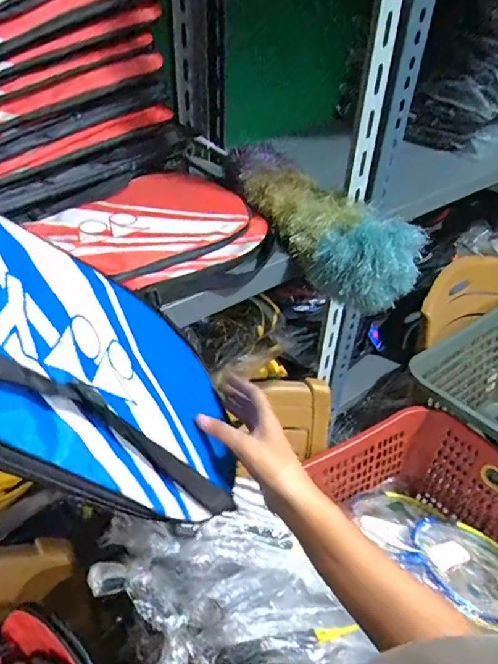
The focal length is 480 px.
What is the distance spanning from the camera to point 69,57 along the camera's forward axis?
62.1cm

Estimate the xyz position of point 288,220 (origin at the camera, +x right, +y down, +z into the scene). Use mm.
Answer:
(52, -148, 630)

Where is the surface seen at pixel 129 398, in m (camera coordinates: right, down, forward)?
(-0.092, 0.052, 0.368)

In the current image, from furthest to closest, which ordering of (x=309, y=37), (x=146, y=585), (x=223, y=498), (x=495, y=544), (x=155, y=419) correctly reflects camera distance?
(x=495, y=544), (x=309, y=37), (x=146, y=585), (x=223, y=498), (x=155, y=419)

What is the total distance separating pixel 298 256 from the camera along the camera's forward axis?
0.62 meters

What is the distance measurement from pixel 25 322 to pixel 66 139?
0.47 meters

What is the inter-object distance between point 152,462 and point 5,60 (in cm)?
50.6

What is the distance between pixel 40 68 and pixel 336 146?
17.89 inches

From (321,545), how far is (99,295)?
288mm

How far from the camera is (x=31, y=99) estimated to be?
60.5 cm

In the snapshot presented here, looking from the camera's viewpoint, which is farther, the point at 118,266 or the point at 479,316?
the point at 479,316

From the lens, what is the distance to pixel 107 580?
556 millimetres

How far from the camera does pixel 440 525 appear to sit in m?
0.89

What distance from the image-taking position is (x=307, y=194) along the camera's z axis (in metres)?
0.65

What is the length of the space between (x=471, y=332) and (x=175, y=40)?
43.23 inches

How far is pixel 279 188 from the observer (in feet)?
2.19

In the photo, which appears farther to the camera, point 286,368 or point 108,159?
point 286,368

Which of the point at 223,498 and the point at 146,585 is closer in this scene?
the point at 223,498

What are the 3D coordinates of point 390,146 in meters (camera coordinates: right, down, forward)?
(0.198, -0.260, 0.667)

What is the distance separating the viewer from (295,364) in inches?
40.15

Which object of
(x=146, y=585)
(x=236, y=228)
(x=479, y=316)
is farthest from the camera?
(x=479, y=316)

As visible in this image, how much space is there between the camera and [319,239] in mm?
601

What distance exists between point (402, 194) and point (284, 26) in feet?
2.33
